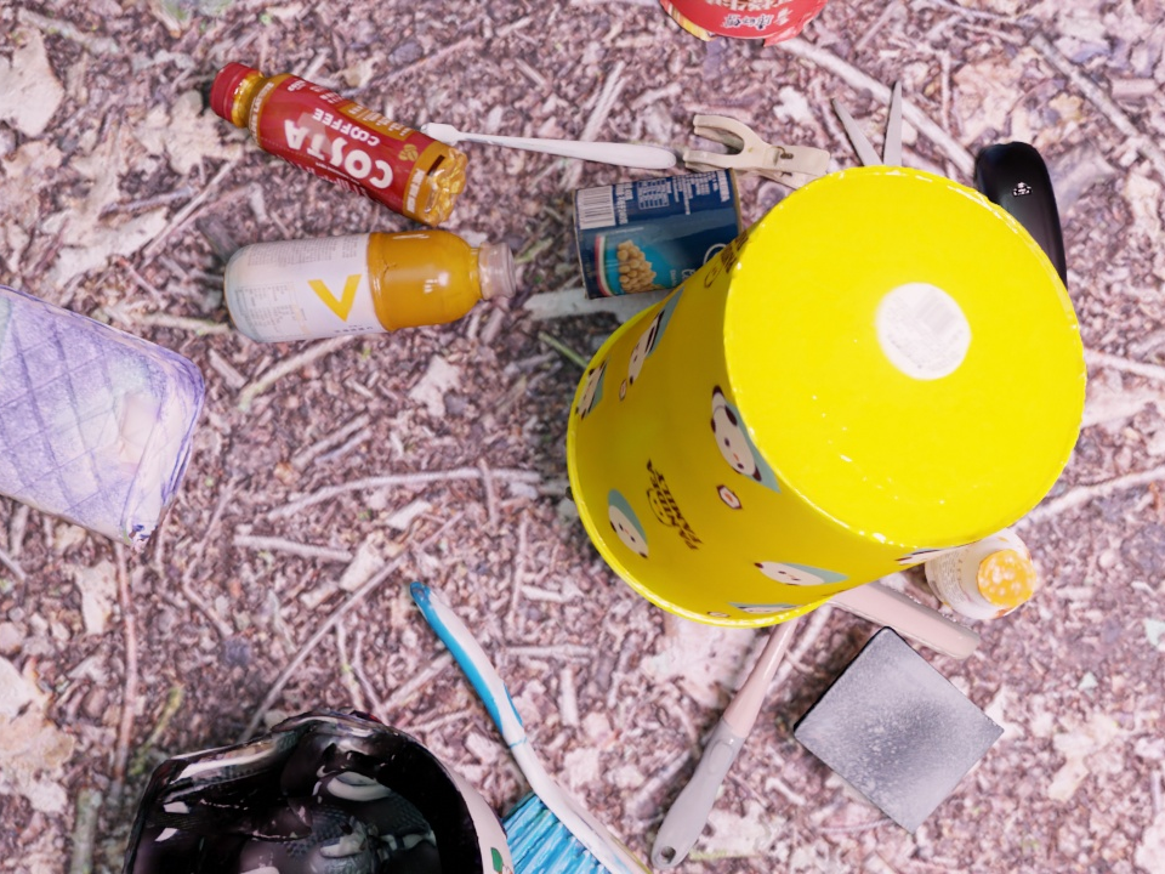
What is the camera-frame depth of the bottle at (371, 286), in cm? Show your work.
Edges: (225, 296), (515, 272)
Physical size across the line of sight ≈ 19.8 cm
Size in the image = sqrt((515 - 225)^2 + (296 - 272)^2) = 291 px
Focal length ≈ 1110 px
Depth = focal length * physical size / size in the image = 1110 * 19.8 / 291 = 75.5 cm
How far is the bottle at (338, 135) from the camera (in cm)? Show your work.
Edges: (213, 81), (458, 195)
Physical size across the line of sight ≈ 18.6 cm
Size in the image = sqrt((458 - 213)^2 + (195 - 81)^2) = 270 px
Depth = focal length * physical size / size in the image = 1110 * 18.6 / 270 = 76.5 cm
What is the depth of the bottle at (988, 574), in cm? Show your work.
Edges: (936, 596), (1031, 559)
Physical size across the line of sight ≈ 6.6 cm
Size in the image = sqrt((1031 - 936)^2 + (596 - 559)^2) = 102 px
Depth = focal length * physical size / size in the image = 1110 * 6.6 / 102 = 71.8 cm
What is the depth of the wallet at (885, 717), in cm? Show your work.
Edges: (837, 678), (957, 783)
Physical size across the line of sight ≈ 10.8 cm
Size in the image = sqrt((957 - 837)^2 + (783 - 678)^2) = 159 px
Depth = focal length * physical size / size in the image = 1110 * 10.8 / 159 = 75.4 cm
